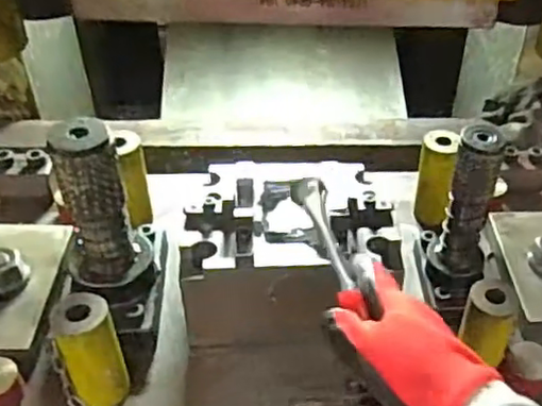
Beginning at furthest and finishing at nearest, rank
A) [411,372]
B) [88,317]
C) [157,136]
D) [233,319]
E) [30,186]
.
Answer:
[157,136]
[30,186]
[233,319]
[88,317]
[411,372]

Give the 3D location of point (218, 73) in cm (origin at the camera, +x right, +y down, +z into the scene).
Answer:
(-9.3, -24.2, 136.4)

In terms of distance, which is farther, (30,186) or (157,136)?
(157,136)

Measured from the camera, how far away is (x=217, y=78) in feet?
4.445

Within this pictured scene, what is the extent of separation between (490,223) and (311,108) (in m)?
0.651

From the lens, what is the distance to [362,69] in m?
1.357

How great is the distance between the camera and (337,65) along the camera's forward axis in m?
1.366

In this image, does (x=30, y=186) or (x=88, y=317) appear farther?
(x=30, y=186)

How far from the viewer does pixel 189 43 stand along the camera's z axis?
1.391 metres

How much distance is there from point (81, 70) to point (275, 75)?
34.7 cm

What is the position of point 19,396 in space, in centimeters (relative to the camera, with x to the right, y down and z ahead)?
(-19.6, 15.5, 56.5)

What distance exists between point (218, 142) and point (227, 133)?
2.3 cm

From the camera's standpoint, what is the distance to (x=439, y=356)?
364 millimetres

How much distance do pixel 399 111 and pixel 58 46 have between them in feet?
1.923

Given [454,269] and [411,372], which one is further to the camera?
[454,269]

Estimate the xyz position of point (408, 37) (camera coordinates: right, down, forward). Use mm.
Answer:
(288, -340, 1429)

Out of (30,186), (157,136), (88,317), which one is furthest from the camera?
(157,136)

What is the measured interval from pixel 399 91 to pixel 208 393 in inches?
35.36

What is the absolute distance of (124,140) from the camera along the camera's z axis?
0.682 metres

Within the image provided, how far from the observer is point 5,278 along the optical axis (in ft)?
2.035

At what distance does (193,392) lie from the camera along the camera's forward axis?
56.8cm

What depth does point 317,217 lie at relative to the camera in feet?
1.706

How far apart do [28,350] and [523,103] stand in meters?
0.734
